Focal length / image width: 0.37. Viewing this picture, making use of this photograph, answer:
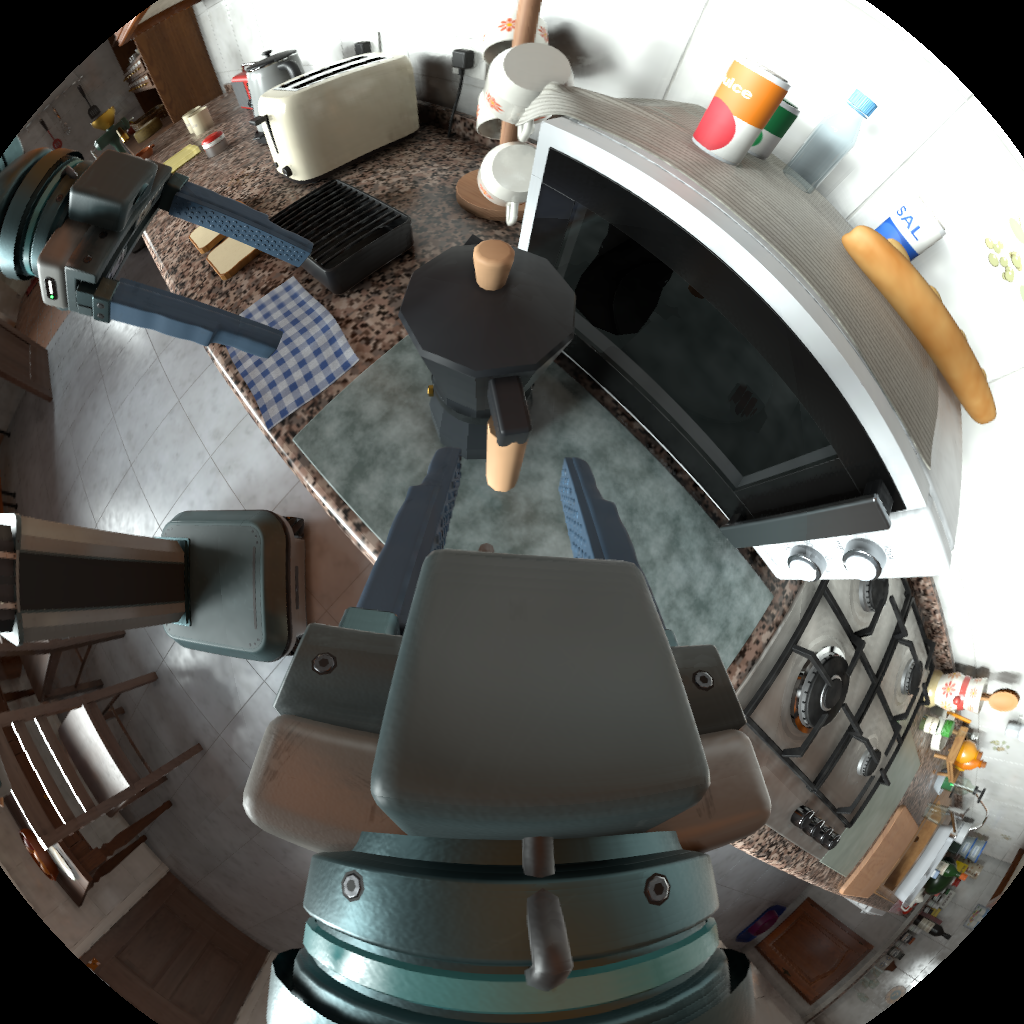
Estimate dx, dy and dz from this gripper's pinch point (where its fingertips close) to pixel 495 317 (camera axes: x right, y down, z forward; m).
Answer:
(-0.008, -0.083, 0.012)

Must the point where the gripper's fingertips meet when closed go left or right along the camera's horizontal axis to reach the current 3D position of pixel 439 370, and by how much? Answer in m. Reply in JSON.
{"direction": "left", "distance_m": 0.041}

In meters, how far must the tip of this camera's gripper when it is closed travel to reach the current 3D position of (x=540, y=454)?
0.209

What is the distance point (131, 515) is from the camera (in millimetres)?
1088

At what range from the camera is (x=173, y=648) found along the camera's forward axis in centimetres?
104.4

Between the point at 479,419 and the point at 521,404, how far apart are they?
9.0 centimetres

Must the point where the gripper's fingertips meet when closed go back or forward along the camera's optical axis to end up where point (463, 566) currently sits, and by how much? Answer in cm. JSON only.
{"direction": "back", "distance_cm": 12.0}

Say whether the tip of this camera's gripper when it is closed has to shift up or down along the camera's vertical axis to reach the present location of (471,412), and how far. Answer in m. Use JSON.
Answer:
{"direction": "up", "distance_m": 0.055}

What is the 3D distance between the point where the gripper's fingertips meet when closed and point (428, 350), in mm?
81

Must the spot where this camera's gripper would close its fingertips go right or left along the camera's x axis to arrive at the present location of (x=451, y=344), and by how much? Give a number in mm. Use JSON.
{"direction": "left", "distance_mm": 32}

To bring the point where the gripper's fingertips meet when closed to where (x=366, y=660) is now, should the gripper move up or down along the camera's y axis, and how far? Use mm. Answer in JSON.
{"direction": "down", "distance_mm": 45}

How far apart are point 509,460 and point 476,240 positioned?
0.153 meters

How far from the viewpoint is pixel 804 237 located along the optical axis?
0.167m

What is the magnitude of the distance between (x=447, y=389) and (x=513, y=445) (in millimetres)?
68

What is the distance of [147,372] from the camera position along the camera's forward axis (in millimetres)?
1178

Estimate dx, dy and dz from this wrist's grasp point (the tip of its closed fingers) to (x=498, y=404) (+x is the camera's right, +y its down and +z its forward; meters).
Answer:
(-0.007, -0.037, 0.025)

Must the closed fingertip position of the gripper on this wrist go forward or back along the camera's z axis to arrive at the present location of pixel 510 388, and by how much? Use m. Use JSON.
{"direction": "forward", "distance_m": 0.027}

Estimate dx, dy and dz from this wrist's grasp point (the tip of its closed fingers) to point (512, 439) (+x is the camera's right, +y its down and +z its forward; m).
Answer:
(0.001, -0.020, 0.033)

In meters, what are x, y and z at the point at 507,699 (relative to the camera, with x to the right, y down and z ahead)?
(0.000, 0.018, 0.032)

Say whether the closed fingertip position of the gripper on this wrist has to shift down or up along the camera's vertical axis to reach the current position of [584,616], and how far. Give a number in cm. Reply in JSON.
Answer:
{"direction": "down", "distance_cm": 3.2}
